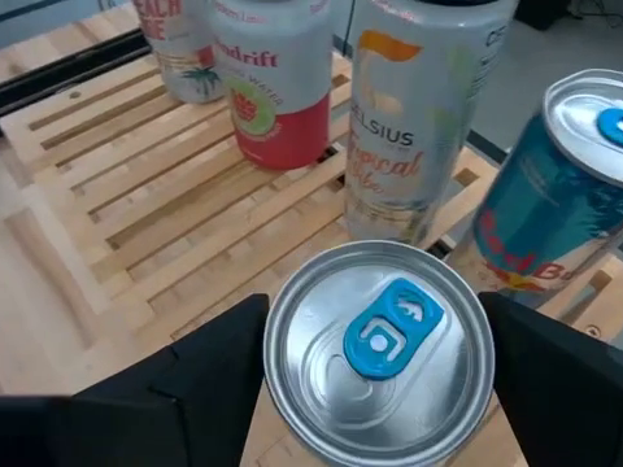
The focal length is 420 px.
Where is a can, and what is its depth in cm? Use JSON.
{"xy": [614, 151], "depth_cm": 12.9}
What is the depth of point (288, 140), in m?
0.261
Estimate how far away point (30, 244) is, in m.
0.448
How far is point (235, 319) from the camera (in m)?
0.087
